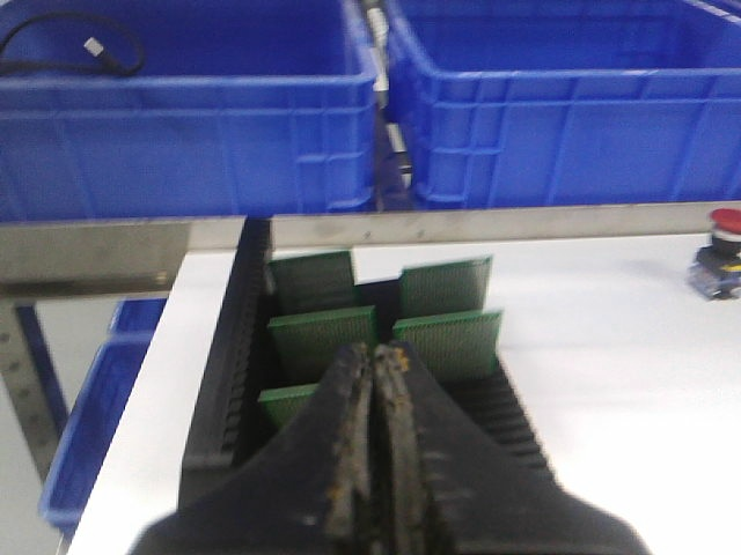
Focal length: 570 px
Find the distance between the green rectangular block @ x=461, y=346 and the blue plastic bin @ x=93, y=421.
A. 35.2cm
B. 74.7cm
B.
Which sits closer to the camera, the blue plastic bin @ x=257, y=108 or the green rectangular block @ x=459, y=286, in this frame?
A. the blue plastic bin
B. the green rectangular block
B.
